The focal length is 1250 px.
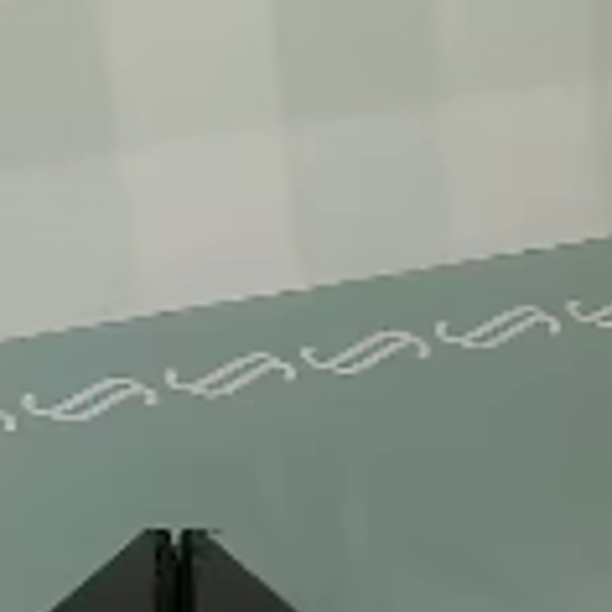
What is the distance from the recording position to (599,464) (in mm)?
339

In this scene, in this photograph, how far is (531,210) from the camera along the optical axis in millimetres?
321

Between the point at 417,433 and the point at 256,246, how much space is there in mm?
66

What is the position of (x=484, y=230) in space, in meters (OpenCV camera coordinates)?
(0.044, -0.019, 0.319)

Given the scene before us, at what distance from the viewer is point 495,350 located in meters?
0.33

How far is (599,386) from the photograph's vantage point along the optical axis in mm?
335

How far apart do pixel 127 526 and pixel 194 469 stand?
0.02 metres

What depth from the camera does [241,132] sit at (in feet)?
0.98

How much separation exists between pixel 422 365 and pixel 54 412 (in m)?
0.09

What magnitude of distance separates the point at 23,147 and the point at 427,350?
0.11 m

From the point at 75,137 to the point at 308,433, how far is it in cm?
9.4

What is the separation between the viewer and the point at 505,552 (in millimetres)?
337

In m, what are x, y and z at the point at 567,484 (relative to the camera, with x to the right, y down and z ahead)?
(0.070, 0.048, 0.338)

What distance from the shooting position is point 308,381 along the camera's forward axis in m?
0.32

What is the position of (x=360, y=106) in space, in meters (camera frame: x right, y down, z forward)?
(0.013, -0.048, 0.305)

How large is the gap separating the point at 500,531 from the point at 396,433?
0.137 feet

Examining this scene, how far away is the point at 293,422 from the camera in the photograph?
0.32m

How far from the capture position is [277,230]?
1.002 ft
